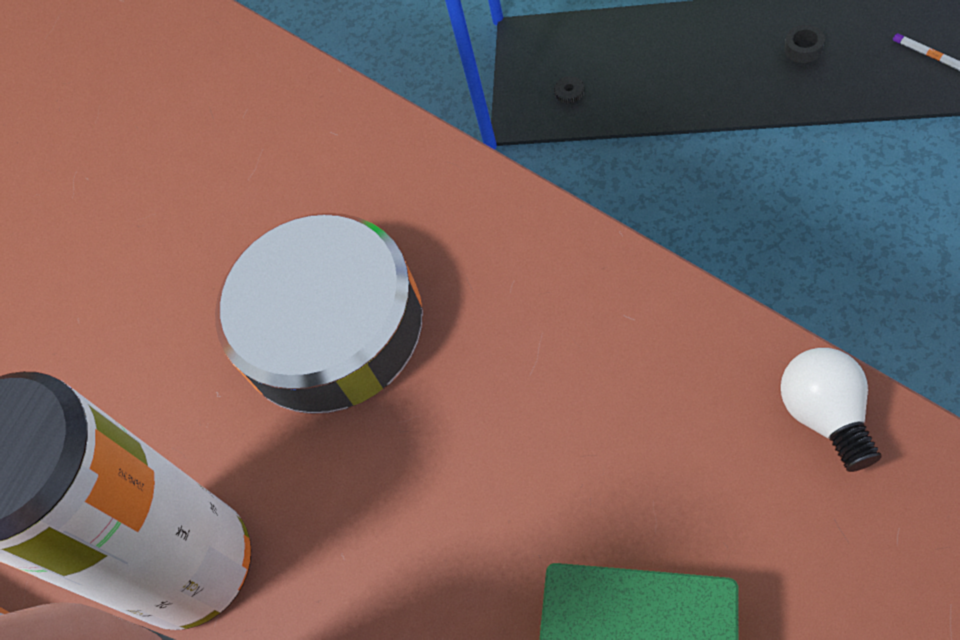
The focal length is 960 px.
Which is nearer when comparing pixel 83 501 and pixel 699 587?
pixel 83 501

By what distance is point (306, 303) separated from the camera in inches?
15.71

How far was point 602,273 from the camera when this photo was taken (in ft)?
1.39

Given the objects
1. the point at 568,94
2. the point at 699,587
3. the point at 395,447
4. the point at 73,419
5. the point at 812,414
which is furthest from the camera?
the point at 568,94

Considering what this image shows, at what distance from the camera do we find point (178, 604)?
349 mm

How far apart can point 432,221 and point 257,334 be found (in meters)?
0.10

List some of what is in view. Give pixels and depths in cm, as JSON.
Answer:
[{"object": "can", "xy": [110, 511], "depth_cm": 28.9}]

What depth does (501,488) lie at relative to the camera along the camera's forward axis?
0.38 metres

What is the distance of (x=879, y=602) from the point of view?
0.34 metres

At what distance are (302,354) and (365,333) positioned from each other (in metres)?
0.03

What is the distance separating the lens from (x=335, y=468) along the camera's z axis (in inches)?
15.75

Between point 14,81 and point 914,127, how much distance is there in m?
1.04

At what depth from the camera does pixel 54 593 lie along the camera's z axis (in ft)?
1.30

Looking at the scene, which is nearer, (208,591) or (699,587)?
(699,587)

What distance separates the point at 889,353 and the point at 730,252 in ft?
0.70

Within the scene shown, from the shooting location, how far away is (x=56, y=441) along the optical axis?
27.2 cm

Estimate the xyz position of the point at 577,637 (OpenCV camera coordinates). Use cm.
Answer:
(3.3, 10.7, 32.4)

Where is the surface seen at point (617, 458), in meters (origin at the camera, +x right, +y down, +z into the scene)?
(0.055, 0.055, 0.381)
